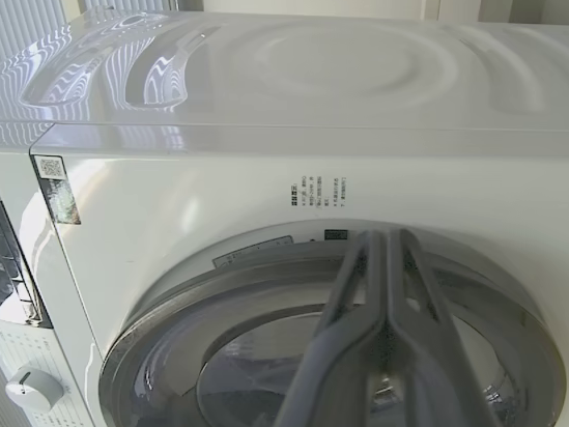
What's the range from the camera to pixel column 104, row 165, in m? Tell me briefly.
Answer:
Somewhere near 0.408 metres.
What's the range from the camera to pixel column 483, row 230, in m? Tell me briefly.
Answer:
Somewhere near 0.418 metres.
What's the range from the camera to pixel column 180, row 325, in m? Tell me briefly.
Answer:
Somewhere near 0.452 metres.
